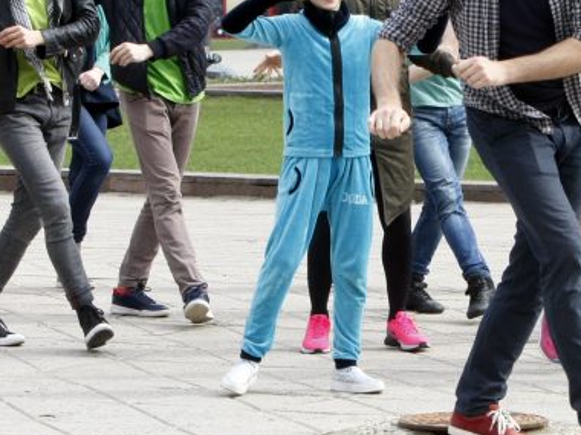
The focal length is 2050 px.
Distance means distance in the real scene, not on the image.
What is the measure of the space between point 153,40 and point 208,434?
262 cm

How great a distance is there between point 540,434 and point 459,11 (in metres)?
1.38

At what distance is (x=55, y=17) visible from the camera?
8.53m

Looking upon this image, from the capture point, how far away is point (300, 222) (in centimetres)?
733

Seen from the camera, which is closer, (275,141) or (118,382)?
(118,382)

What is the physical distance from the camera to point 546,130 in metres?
6.04

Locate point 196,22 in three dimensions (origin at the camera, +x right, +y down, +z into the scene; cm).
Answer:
(-41, -84, 887)

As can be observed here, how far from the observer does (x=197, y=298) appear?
893 centimetres

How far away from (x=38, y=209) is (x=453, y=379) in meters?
1.85

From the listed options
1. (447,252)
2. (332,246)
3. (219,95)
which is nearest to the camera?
(332,246)

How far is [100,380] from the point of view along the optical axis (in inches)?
299

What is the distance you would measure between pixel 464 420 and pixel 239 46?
57394 millimetres

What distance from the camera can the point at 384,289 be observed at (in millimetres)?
10482

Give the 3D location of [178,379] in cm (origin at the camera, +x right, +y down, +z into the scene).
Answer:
(-41, 59, 762)

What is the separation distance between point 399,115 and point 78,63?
2.96 m

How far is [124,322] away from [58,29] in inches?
56.5

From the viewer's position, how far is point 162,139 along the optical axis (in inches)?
359

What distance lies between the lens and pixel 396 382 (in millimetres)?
7546

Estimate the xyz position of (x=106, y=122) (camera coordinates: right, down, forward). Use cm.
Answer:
(-92, -48, 1037)

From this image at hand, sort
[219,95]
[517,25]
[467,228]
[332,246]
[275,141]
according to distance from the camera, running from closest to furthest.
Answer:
[517,25], [332,246], [467,228], [275,141], [219,95]

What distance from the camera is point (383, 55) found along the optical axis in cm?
621

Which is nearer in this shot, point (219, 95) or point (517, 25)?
point (517, 25)

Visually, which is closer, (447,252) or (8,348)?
(8,348)
